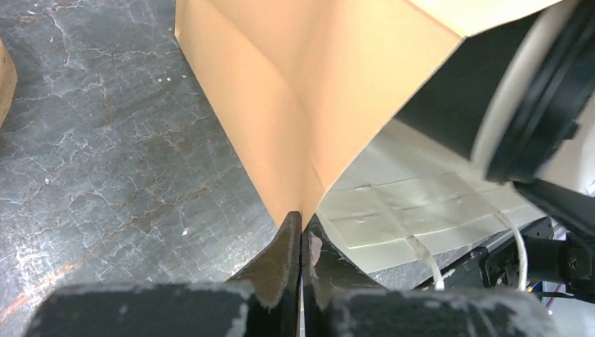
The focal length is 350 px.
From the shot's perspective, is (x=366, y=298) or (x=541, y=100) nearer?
(x=366, y=298)

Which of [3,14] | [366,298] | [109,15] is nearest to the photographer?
[366,298]

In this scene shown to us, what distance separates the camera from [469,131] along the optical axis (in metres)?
0.15

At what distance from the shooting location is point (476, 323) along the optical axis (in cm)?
3.0

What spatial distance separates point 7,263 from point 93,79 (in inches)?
5.71

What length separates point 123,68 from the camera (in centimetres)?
29.2

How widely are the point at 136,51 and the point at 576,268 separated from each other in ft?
1.86

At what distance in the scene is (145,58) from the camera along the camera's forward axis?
301 millimetres

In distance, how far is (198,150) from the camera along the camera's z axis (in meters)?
0.32

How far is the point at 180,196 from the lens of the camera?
0.30 meters

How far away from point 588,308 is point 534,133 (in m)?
0.72

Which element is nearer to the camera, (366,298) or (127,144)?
(366,298)

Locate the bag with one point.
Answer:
[297, 75]

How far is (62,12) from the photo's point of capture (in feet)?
0.90

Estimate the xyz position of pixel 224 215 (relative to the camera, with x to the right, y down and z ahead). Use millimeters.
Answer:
(-66, 43, 321)

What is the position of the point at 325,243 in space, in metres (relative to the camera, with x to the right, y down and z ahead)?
(0.008, 0.022, 0.103)

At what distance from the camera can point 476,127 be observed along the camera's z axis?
0.15 meters
